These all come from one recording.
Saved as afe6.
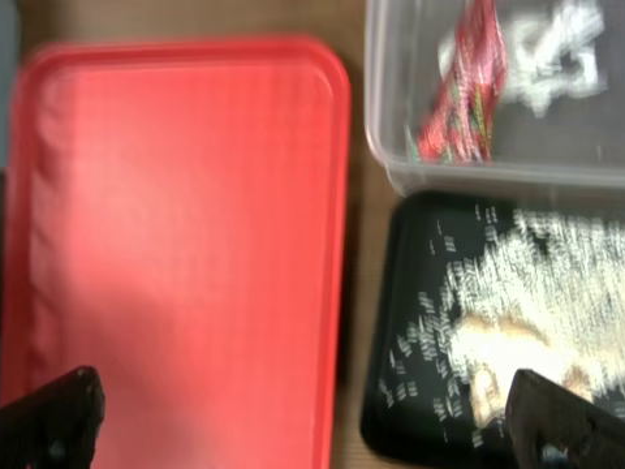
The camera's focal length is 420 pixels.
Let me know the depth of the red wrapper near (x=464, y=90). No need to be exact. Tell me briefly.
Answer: Depth: 0.27 m.
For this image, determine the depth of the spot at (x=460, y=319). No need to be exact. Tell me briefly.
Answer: Looks like 0.31 m.
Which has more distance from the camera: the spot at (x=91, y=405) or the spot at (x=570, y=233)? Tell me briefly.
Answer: The spot at (x=570, y=233) is the more distant one.
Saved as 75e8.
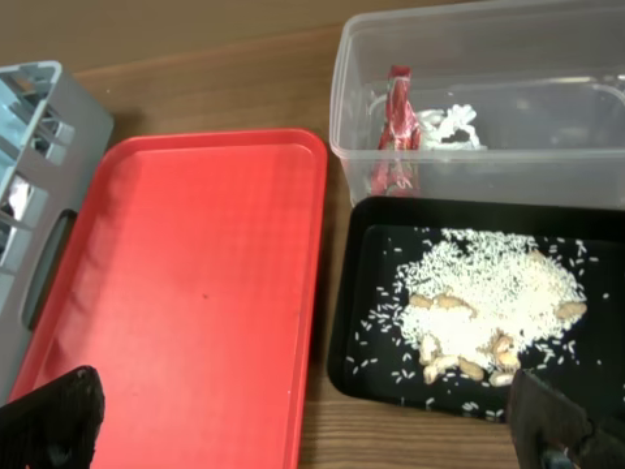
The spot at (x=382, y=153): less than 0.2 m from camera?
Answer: No.
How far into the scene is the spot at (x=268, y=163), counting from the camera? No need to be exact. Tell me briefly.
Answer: 0.50 m, roughly.
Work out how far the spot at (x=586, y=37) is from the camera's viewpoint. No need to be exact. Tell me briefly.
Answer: Looks like 0.41 m.
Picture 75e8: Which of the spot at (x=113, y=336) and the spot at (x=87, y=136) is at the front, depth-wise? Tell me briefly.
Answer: I'd say the spot at (x=113, y=336).
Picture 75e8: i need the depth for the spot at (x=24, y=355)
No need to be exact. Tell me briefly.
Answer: That's 0.43 m.
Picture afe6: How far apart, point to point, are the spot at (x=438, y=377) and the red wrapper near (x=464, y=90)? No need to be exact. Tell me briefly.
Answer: approx 0.20 m
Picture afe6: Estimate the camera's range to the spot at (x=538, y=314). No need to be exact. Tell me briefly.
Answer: Somewhere near 0.30 m.
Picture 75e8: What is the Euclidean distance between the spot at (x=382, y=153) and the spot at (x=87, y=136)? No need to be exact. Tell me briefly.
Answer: Looks like 0.40 m.
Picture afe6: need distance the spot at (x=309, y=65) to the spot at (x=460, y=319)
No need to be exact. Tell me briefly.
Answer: Around 0.22 m.
